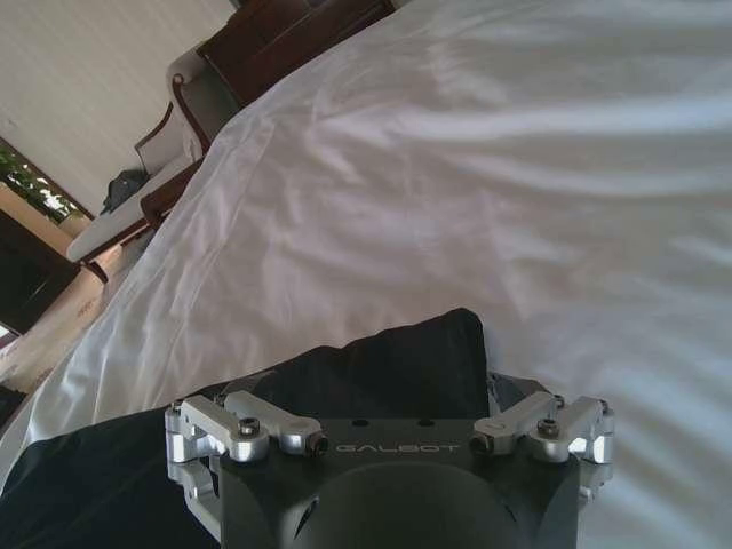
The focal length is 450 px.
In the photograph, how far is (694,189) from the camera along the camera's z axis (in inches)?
11.16

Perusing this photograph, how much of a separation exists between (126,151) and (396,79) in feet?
12.16

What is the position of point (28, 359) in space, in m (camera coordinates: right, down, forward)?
(-2.593, 0.633, 3.450)

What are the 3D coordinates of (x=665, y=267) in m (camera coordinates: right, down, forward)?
(0.175, -0.007, 0.255)

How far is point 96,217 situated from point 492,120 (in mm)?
4109

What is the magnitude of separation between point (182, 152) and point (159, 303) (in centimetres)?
330.3

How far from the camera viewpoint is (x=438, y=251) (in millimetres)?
398

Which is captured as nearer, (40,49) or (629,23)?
(629,23)

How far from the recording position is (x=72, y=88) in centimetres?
343.3

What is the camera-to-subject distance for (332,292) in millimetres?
443

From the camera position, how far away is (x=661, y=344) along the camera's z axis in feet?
0.74

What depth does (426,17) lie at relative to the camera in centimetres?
98.1

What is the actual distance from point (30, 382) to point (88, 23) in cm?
254.0

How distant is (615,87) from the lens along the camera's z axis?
381 millimetres

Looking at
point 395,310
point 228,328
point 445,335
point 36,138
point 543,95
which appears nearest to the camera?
point 445,335

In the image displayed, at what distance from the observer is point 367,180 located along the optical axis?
0.56 meters

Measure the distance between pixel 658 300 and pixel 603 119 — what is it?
0.20 metres

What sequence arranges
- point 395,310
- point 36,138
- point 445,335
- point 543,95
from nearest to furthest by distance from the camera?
point 445,335, point 395,310, point 543,95, point 36,138

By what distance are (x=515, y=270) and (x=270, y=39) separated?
113.48 inches

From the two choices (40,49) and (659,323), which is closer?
(659,323)

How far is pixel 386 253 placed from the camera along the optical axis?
0.44 metres

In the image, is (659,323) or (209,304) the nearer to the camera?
(659,323)

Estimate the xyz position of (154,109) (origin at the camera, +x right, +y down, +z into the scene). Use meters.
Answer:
(-1.627, -1.338, 3.506)
